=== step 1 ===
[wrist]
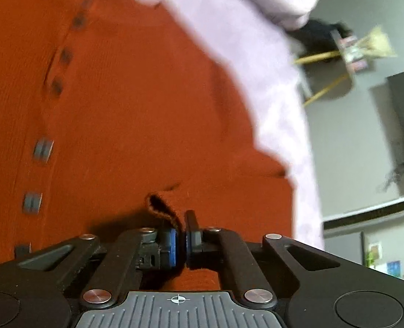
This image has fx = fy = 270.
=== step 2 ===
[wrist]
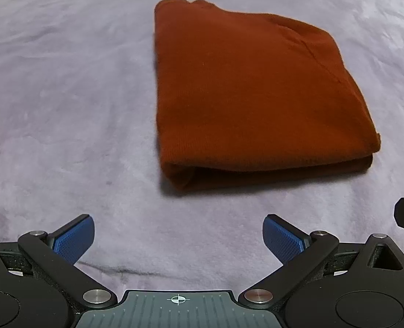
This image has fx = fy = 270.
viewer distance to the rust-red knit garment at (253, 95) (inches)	9.3
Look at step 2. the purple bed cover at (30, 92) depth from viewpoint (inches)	11.8
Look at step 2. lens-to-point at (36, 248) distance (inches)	3.0
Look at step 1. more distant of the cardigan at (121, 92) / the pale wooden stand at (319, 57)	pale wooden stand
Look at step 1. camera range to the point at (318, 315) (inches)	2.1
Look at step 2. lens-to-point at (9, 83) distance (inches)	12.1
